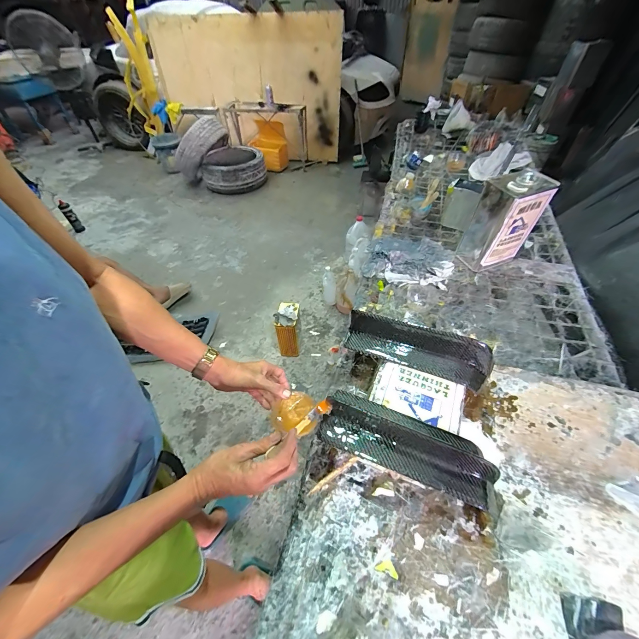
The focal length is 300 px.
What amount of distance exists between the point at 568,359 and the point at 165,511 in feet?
2.76

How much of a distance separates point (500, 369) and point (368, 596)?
50.6cm

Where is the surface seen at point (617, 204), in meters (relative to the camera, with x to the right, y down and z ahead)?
(1.489, -0.573, 1.478)

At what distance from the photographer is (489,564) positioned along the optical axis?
447 millimetres

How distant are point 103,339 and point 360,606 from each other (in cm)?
49.3

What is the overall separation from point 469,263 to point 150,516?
37.54 inches

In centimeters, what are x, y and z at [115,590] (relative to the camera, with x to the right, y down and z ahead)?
(-31.6, 42.0, 45.7)

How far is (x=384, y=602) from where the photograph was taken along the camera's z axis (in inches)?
16.50

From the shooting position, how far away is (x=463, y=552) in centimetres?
45.9

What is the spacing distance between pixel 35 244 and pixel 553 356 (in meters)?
0.92

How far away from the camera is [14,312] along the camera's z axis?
23.8 cm

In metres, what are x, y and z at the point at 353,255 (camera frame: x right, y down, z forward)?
(0.210, -0.395, 1.829)

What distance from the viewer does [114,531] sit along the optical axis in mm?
318

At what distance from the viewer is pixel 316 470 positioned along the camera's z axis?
53.7 cm

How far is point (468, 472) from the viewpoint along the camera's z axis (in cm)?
43.0

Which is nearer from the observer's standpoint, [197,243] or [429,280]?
[429,280]

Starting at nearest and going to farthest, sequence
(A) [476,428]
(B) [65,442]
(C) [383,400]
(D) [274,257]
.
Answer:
(B) [65,442] < (C) [383,400] < (A) [476,428] < (D) [274,257]

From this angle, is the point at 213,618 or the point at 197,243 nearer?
the point at 213,618

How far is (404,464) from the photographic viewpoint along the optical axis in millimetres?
438

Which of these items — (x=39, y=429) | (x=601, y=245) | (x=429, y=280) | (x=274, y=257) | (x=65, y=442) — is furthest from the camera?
(x=274, y=257)

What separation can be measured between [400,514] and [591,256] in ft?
5.83

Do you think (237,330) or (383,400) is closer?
(383,400)

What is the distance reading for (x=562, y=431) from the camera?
22.43 inches
